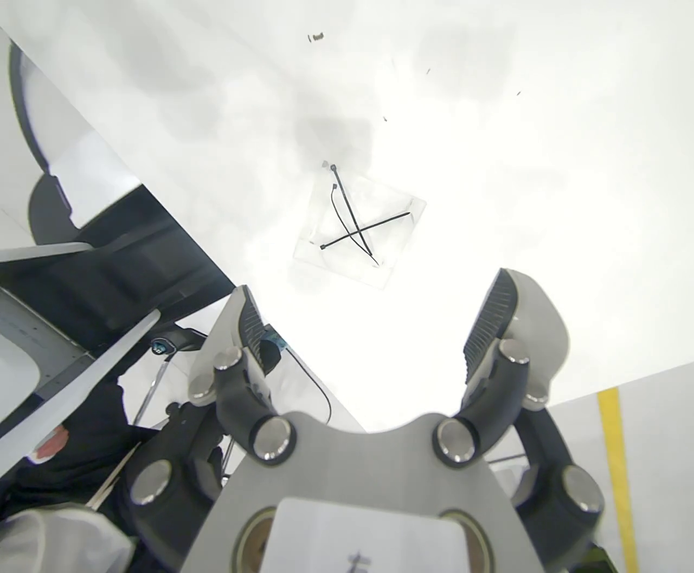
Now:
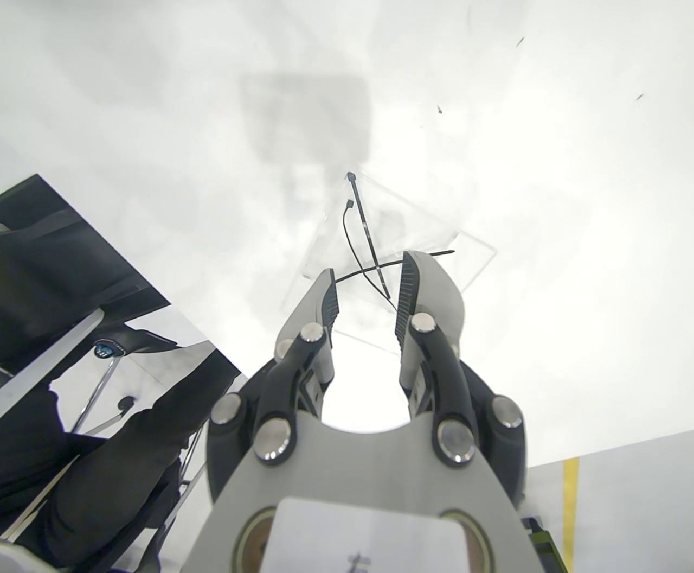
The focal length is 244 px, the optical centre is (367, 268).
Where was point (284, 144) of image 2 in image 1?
[289, 151]
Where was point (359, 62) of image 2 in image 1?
[329, 95]
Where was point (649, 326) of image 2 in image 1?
[587, 266]
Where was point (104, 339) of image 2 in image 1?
[159, 338]
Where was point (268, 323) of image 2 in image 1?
[286, 282]
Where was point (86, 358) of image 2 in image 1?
[138, 368]
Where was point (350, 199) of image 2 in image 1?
[334, 183]
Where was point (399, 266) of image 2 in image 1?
[375, 229]
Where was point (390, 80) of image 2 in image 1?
[350, 103]
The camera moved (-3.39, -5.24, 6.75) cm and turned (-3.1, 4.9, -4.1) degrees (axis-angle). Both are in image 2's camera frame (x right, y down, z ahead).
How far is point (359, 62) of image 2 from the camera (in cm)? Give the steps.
Match in image 1: (329, 95)
Lens distortion: small
With the camera's turn undone = (329, 95) rotated by (3.1, -4.9, 4.1) degrees = (319, 68)
Shift in x = 319 − 359 = -40 px
Pixels from centre = 319 − 367 = -48 px
Depth = (focal length × move right − pixels from centre × move ahead) ÷ shift = (244 × (-3.39) − (-48) × 6.75) ÷ (-40) = (-827.16 − (-324)) ÷ (-40) = -503.16 ÷ (-40) = 12.6 cm
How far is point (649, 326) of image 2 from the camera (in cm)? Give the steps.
Match in image 1: (587, 266)
Lens distortion: small
With the camera's turn undone = (587, 266) rotated by (3.1, -4.9, 4.1) degrees = (552, 267)
Shift in x = 552 − 649 = -97 px
Pixels from centre = 552 − 367 = 185 px
Depth = (focal length × move right − pixels from centre × move ahead) ÷ shift = (244 × (-3.39) − 185 × 6.75) ÷ (-97) = (-827.16 − 1248.75) ÷ (-97) = -2075.91 ÷ (-97) = 21.4 cm
